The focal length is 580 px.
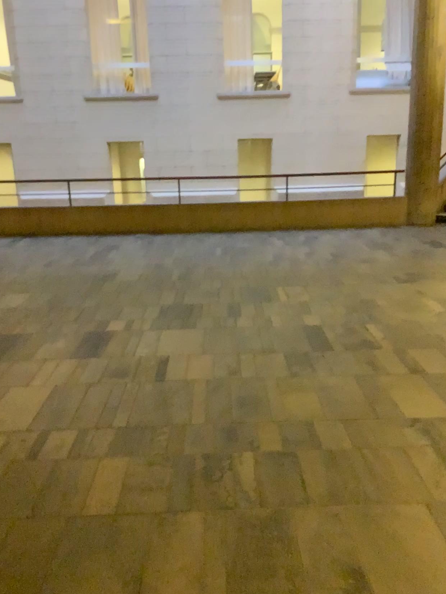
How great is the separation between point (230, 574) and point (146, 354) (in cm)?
222

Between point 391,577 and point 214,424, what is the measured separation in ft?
4.38

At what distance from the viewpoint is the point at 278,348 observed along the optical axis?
419 cm

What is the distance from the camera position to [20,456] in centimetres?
288

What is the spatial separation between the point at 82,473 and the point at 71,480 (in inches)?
2.8

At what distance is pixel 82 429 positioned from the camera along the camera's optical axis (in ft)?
10.3

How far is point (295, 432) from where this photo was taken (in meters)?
3.05

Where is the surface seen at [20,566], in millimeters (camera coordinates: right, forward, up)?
(-743, 2140, -992)

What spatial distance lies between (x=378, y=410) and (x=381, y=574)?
1.29 meters

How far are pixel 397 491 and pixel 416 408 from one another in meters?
0.85

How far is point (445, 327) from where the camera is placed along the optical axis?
446 cm

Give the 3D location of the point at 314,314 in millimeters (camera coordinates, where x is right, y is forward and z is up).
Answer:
(767, 4839, -146)

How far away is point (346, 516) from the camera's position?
2369mm

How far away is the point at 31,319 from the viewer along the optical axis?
4837 mm

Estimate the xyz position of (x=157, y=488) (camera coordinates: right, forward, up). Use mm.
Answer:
(-291, 2588, -859)

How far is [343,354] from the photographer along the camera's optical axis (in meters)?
4.06

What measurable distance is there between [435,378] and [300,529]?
174 centimetres

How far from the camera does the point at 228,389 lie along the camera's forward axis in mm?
3595
